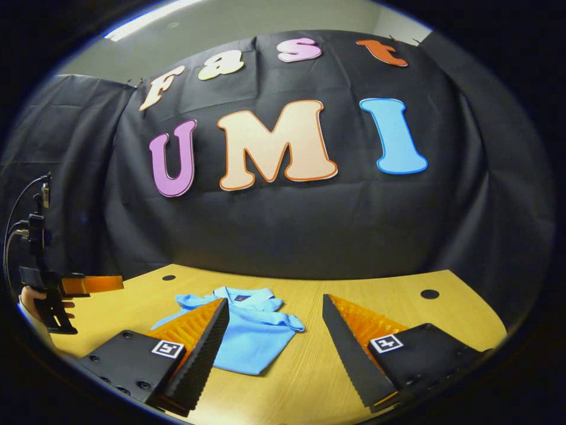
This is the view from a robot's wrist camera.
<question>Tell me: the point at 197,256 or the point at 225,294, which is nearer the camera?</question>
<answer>the point at 225,294</answer>
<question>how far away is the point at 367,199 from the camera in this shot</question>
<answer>471 millimeters</answer>
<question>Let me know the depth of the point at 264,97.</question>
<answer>527 millimeters</answer>
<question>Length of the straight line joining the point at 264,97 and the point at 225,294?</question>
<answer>707 millimeters</answer>
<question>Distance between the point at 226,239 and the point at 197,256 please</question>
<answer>170 millimeters</answer>
